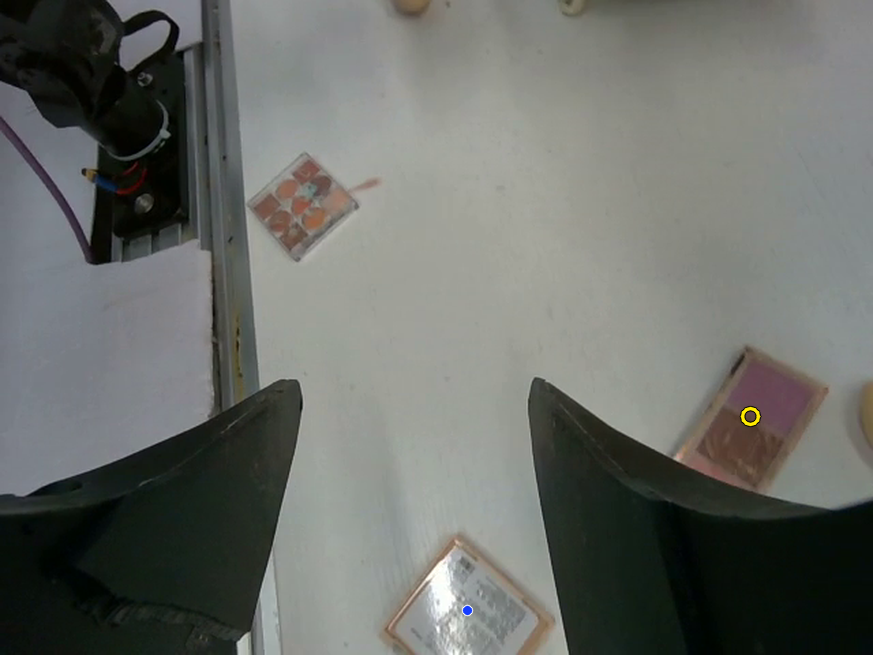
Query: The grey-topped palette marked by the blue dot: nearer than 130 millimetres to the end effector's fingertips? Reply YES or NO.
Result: NO
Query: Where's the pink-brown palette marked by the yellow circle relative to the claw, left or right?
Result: right
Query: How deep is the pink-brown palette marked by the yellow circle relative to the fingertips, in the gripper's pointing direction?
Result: 68 millimetres
